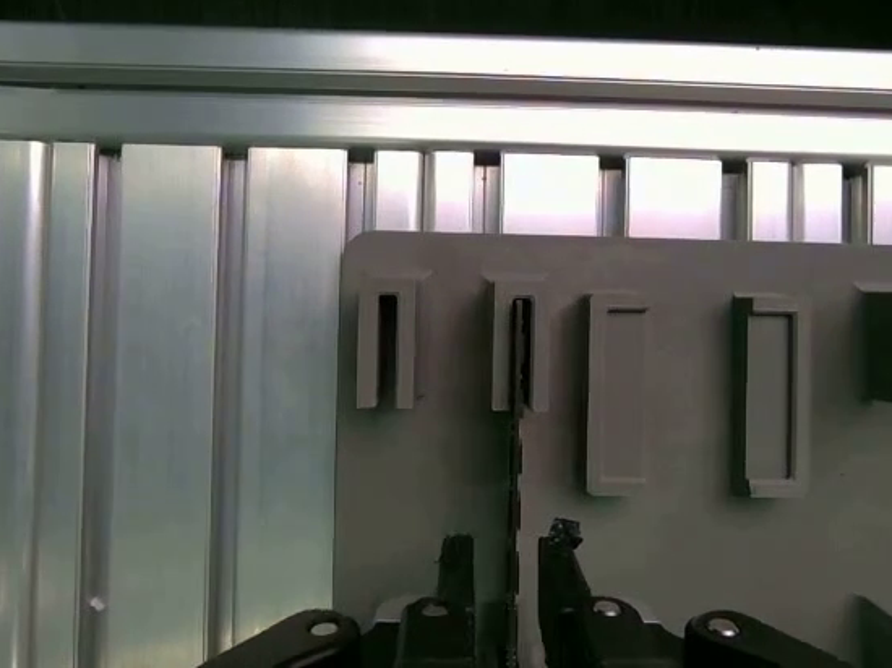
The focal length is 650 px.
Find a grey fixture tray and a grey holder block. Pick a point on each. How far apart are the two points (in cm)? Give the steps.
Grey fixture tray: pixel (717, 423), depth ≈ 19.5 cm
Grey holder block: pixel (772, 323), depth ≈ 18.7 cm
Offset across the image ≈ 3.4 cm
Depth offset = 19.5 - 18.7 = 0.8 cm
Total distance = √(offset across the image² + depth offset²) = √(3.4² + 0.8²) = 3.5 cm
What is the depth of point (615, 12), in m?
1.02
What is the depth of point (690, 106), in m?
0.20
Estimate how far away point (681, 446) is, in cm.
19.5
